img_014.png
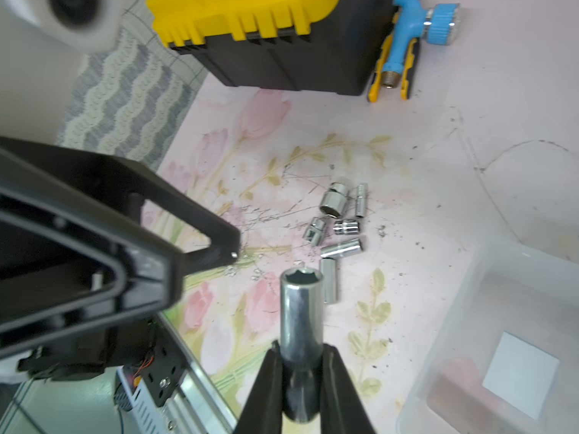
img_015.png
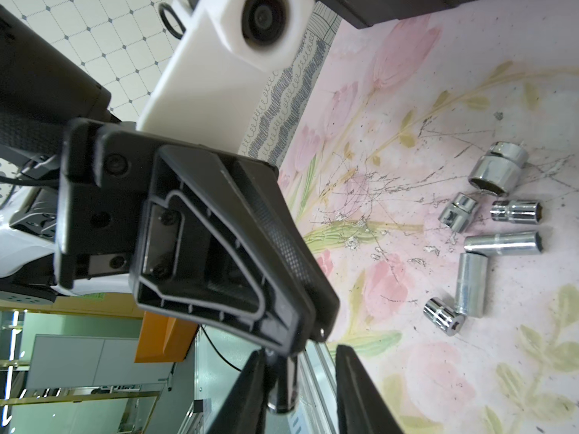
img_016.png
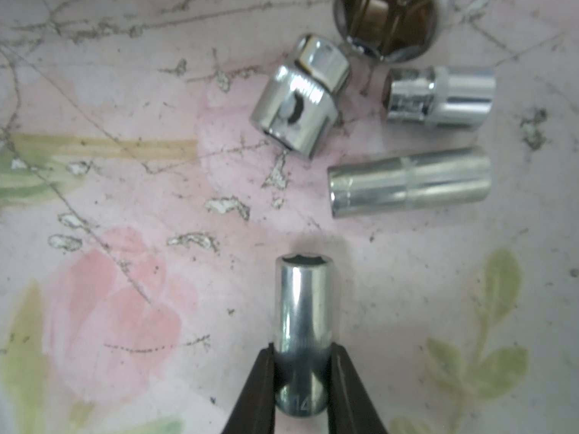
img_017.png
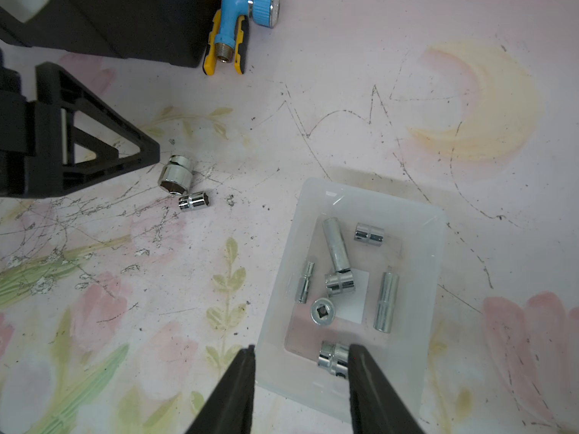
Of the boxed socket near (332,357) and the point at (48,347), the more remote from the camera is the point at (48,347).
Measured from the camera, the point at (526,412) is 20.4cm away.
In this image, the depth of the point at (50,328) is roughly 28.4cm.
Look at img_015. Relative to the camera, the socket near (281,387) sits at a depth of 8.4cm.
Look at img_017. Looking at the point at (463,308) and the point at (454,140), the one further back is the point at (454,140).
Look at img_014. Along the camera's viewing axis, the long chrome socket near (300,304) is 8.0cm out.
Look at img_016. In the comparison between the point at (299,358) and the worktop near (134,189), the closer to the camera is the point at (299,358).
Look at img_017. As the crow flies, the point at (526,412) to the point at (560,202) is 18.1cm.
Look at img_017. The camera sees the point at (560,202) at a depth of 24.0cm.
